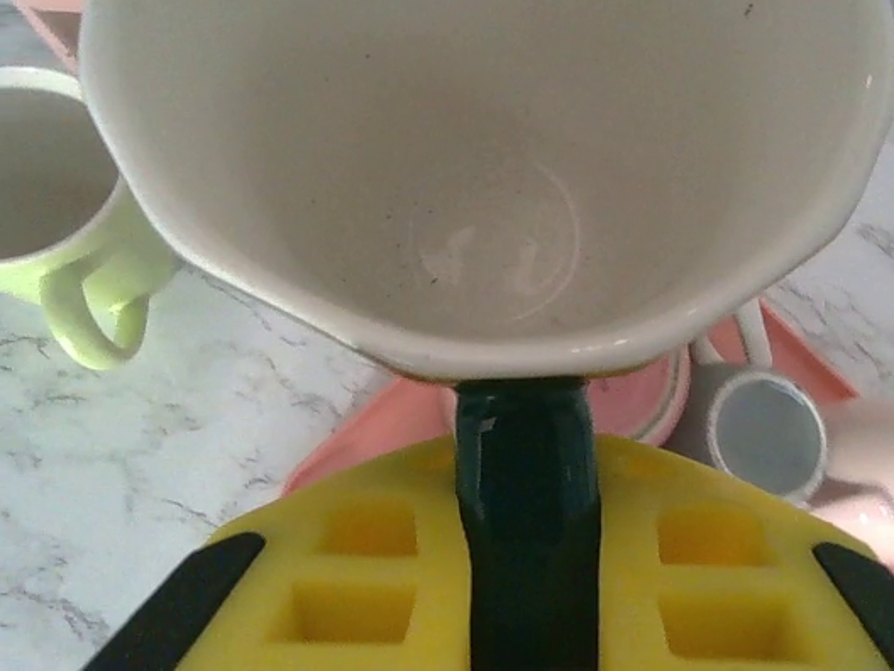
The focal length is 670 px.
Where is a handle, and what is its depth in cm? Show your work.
Pixel: (525, 446)
Opposite edges: (464, 524), (600, 524)
Size in pixels = 600 - 464 = 136 px
Actual size ≈ 1.4 cm
Distance from the camera = focal length * actual size / size in pixels = 670 * 1.4 / 136 = 6.9 cm
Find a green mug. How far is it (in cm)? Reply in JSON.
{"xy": [78, 251], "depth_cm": 23.8}
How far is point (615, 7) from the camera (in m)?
0.109
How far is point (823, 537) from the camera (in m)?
0.065
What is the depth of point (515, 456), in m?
0.069
